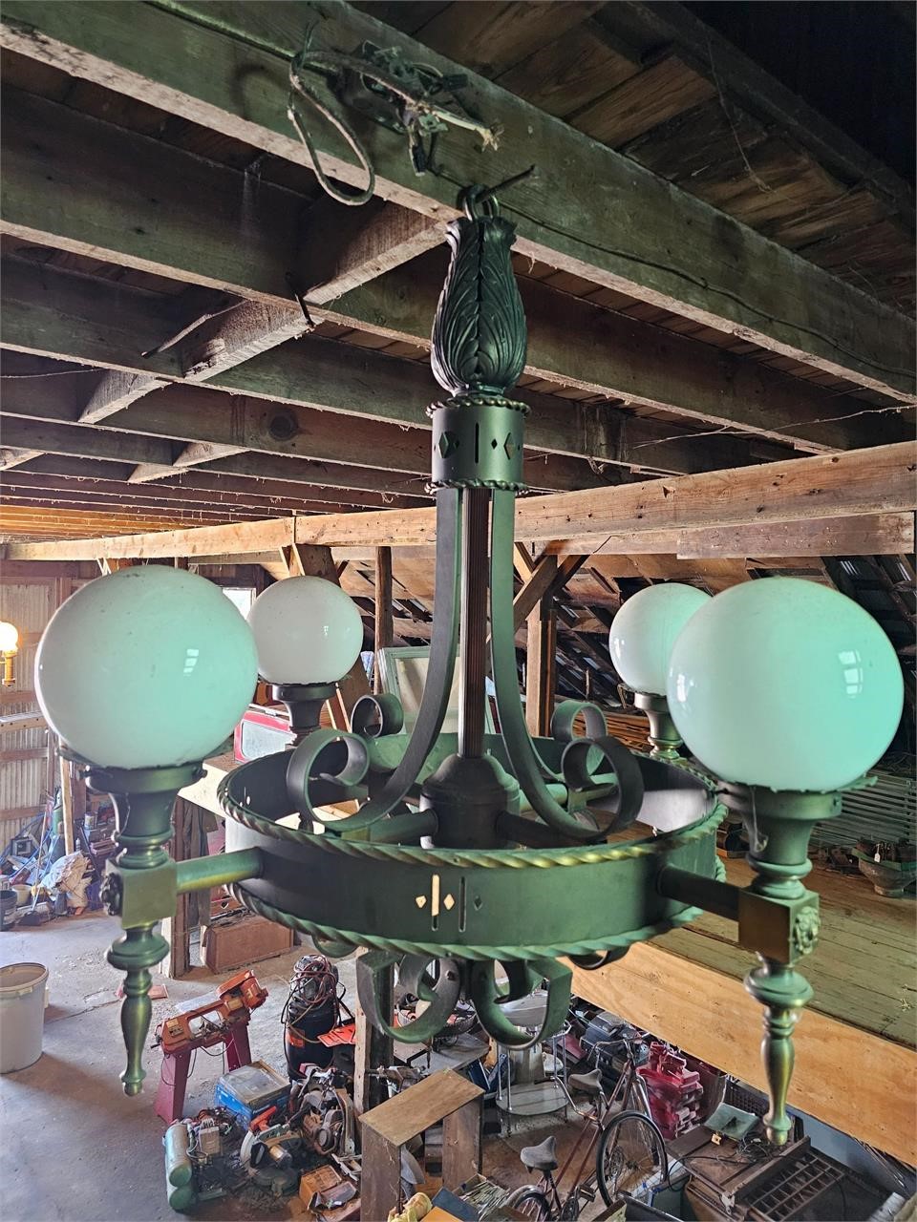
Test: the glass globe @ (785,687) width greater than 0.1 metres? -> Yes.
